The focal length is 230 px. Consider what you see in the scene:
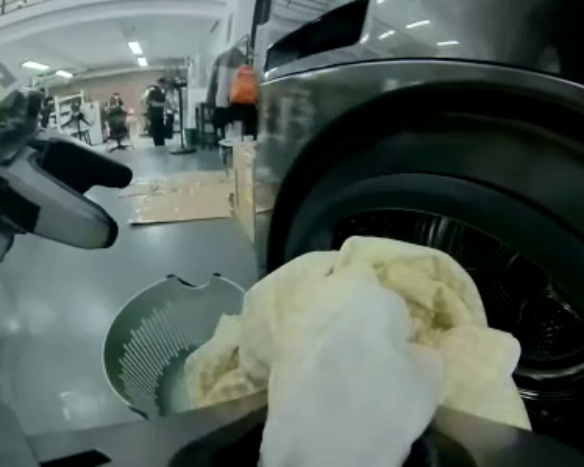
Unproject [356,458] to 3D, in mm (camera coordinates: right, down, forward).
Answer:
(17, 66, 49)

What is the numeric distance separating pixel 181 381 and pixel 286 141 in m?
0.687

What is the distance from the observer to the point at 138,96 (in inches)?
170.84

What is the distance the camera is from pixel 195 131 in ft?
13.404

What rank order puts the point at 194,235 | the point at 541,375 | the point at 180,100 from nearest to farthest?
the point at 541,375 < the point at 194,235 < the point at 180,100

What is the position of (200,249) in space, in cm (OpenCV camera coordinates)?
(-48.3, 7.4, 123.5)

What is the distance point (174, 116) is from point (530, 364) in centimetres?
518.5

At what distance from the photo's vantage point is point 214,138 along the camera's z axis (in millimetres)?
3966

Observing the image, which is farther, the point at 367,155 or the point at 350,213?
the point at 350,213

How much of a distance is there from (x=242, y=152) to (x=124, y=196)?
1.366 metres

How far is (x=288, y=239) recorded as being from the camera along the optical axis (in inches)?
10.77

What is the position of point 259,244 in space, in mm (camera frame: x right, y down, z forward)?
(-48, 16, 354)

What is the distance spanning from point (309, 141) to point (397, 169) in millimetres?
76

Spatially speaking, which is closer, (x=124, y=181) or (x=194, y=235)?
(x=124, y=181)

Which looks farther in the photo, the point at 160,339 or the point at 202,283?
the point at 202,283

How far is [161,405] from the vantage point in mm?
491

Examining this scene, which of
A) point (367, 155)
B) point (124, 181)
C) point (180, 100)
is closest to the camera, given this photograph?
point (367, 155)

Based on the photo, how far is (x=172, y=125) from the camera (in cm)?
415.2

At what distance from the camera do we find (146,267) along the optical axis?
1.066 metres

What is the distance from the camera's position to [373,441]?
5.2cm

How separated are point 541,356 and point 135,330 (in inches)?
37.49

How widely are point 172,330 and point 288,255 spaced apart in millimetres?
522

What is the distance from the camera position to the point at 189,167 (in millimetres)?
2690
